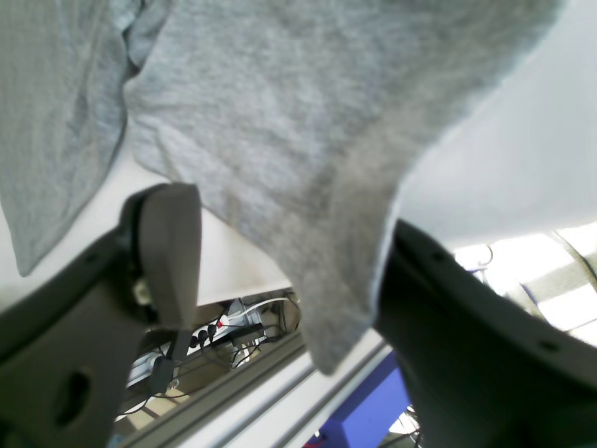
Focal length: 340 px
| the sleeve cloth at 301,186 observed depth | 13.5 centimetres |
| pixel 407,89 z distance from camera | 11.1 centimetres |
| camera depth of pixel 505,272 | 78.5 centimetres |
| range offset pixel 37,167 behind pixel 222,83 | 16.5 centimetres |
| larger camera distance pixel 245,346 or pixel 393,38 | Pixel 245,346 |
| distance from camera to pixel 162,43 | 15.8 centimetres |
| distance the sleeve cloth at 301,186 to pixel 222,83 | 6.1 centimetres |
